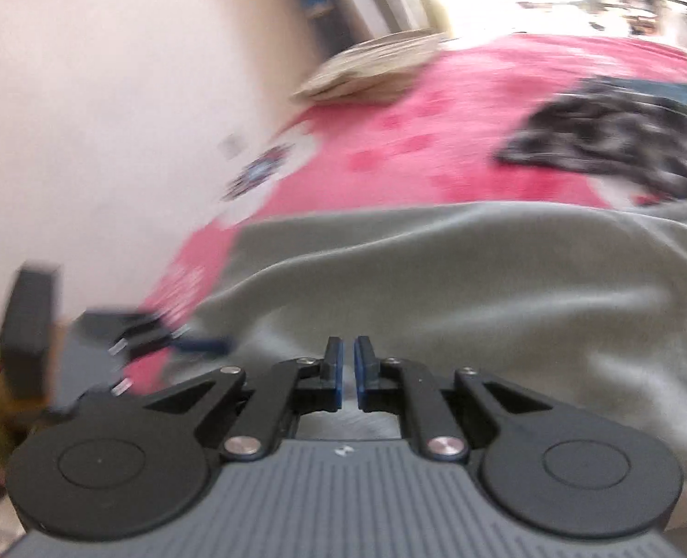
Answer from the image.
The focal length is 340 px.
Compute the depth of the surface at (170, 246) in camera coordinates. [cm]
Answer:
Approximately 111 cm.
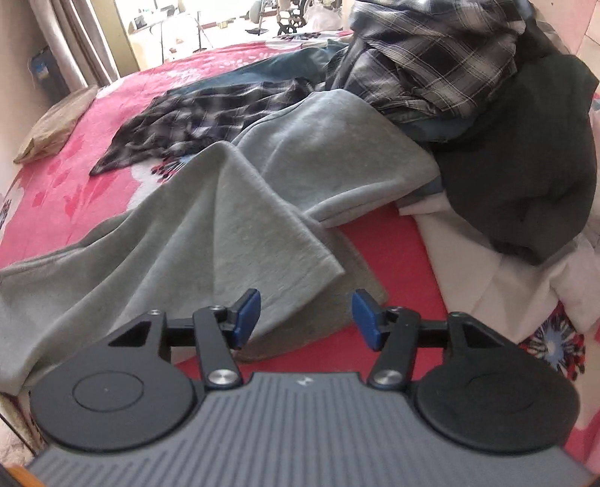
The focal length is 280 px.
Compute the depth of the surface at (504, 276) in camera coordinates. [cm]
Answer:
Approximately 23 cm.
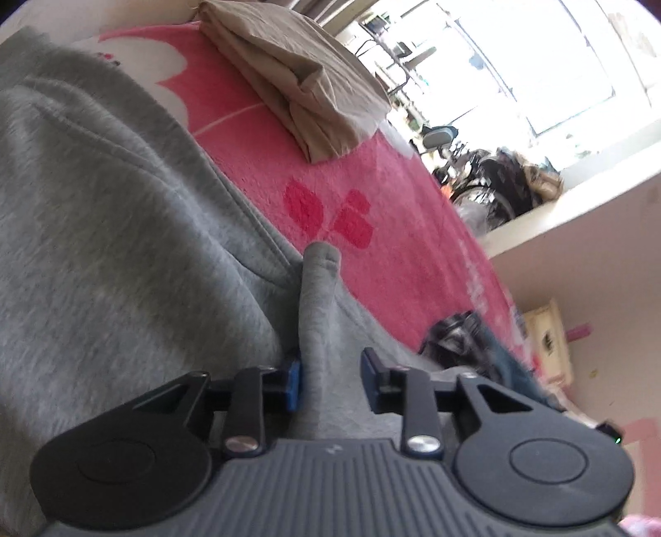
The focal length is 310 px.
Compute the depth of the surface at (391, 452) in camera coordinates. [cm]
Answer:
Approximately 6 cm.
